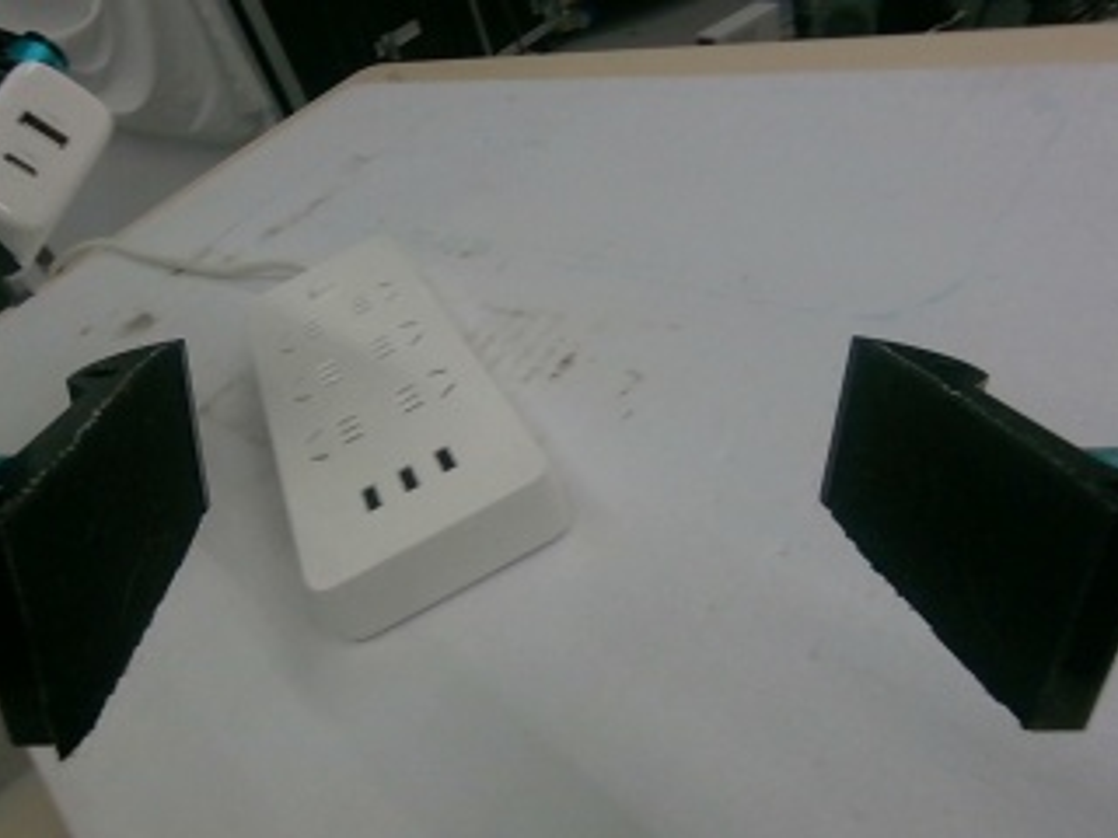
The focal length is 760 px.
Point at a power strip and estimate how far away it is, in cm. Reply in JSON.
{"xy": [424, 501], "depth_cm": 24.6}
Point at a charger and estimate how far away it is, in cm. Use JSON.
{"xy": [26, 155], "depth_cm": 20.0}
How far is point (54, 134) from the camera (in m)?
0.204
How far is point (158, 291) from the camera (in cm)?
53.0
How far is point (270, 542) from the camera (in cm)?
30.2
